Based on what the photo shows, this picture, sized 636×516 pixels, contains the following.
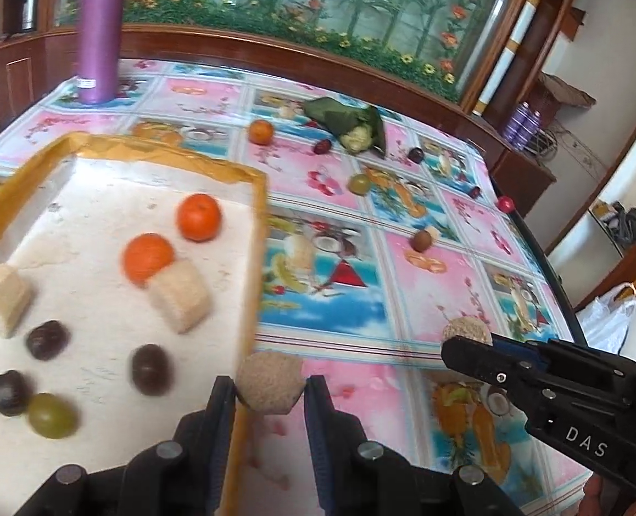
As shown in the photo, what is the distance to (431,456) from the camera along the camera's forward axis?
189 mm

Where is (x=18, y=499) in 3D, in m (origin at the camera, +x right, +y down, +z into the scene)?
(-0.143, 0.115, 0.081)

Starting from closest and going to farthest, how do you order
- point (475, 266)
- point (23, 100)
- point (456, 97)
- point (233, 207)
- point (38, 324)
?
1. point (38, 324)
2. point (233, 207)
3. point (475, 266)
4. point (23, 100)
5. point (456, 97)

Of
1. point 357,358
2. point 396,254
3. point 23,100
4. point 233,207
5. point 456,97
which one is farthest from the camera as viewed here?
point 456,97

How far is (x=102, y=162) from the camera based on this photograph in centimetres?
23.8

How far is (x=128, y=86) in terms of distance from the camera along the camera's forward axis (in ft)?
1.358

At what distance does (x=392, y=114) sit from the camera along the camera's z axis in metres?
0.580

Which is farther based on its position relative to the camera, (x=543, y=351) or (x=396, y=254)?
(x=396, y=254)

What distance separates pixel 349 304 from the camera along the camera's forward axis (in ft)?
0.839

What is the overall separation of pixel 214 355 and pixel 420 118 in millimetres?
1413

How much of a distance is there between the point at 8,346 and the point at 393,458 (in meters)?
0.210

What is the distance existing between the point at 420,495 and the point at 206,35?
131.8cm

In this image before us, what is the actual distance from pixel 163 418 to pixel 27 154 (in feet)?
1.048

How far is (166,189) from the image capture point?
0.266 meters

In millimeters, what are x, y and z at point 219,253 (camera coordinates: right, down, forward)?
(-72, -4, 240)

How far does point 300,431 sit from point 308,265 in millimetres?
132

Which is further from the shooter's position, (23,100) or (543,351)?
(23,100)

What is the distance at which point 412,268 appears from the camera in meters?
0.316

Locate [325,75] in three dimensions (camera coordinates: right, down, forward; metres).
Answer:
(0.051, -0.701, 1.161)

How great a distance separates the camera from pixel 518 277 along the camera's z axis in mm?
402

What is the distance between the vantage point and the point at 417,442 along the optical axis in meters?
0.193

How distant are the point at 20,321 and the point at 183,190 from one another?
0.562ft
